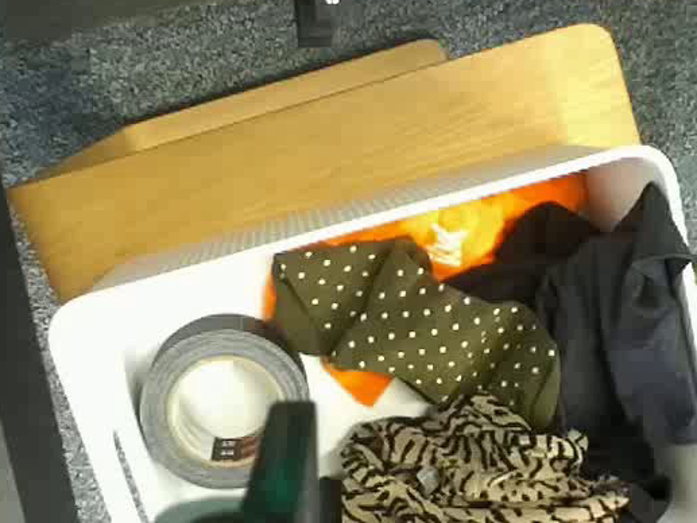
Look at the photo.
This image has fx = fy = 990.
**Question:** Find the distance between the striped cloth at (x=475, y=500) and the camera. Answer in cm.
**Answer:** About 68.3 cm from the camera.

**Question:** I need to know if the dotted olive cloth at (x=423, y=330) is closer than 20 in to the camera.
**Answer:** No.

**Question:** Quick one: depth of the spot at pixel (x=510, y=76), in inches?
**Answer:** 28.5 in from the camera.

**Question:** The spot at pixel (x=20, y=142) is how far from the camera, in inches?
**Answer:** Approximately 53.6 in.

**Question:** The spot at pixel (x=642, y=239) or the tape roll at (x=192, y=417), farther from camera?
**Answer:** The tape roll at (x=192, y=417) is more distant.

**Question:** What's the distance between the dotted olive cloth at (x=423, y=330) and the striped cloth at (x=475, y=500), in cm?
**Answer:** I get 12.5 cm.

